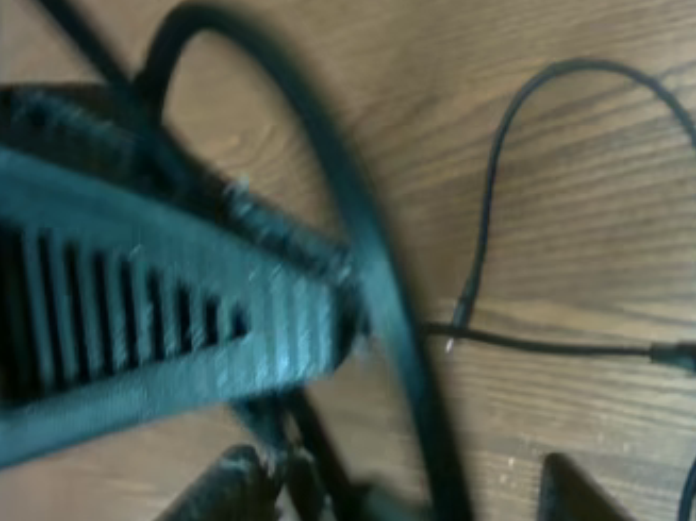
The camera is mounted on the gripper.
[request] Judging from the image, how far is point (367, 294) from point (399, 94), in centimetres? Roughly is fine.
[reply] Roughly 35 centimetres
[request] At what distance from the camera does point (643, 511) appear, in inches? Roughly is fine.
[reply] Roughly 12 inches
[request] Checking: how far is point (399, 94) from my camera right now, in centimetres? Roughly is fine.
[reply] Roughly 42 centimetres
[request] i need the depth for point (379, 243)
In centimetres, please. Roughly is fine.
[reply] Roughly 9 centimetres
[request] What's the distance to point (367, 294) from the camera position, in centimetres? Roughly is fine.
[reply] Roughly 9 centimetres
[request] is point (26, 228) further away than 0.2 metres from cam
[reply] No
